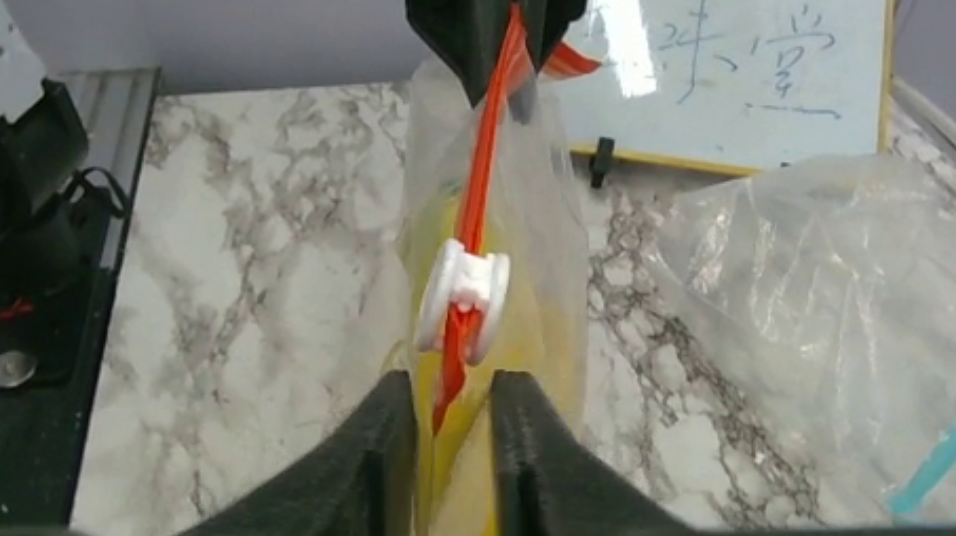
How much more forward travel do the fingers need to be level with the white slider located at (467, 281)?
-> 0.007 m
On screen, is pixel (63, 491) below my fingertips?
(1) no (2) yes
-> 2
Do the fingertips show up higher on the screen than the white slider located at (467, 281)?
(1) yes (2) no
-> 2
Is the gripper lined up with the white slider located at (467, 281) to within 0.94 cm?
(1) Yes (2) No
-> 2
